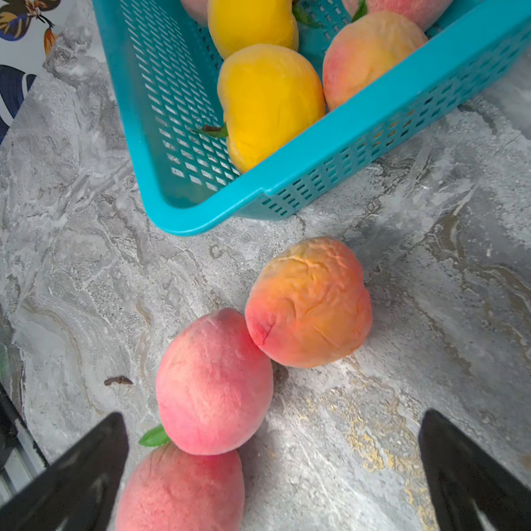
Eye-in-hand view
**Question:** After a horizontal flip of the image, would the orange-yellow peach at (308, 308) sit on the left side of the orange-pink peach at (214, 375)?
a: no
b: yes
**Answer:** b

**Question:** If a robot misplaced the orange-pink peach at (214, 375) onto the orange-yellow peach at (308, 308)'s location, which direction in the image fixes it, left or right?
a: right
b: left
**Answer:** b

